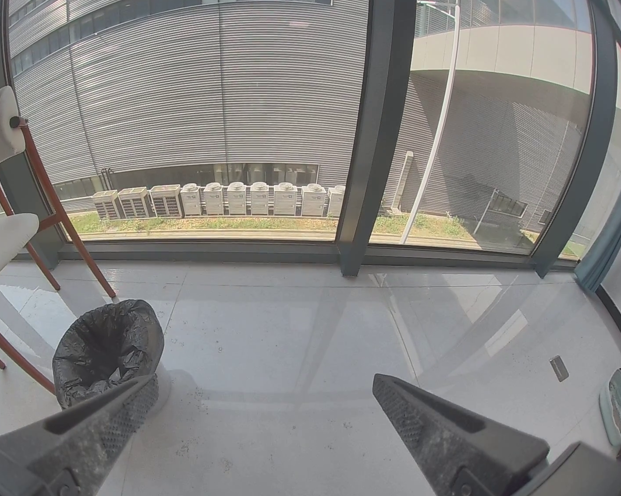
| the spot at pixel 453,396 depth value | 0.577 meters |
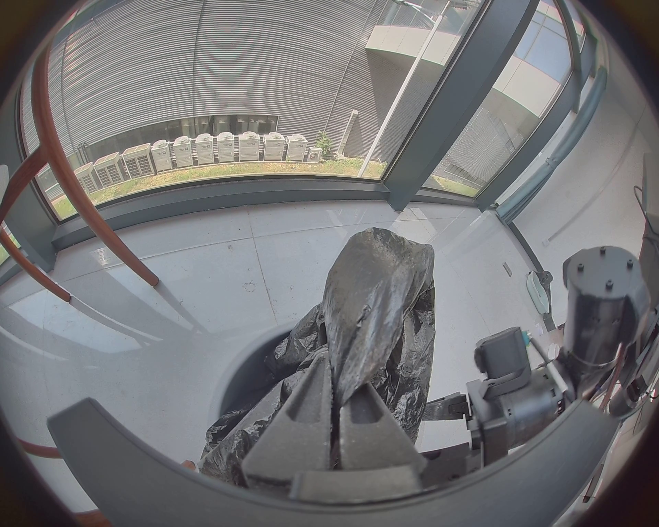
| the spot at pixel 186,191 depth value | 0.445 meters |
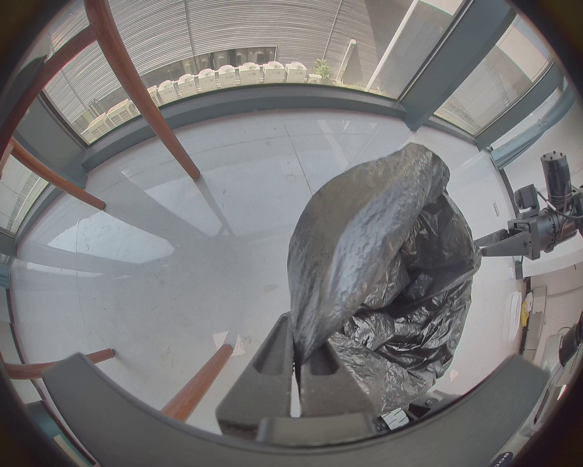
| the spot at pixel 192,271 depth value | 0.308 meters |
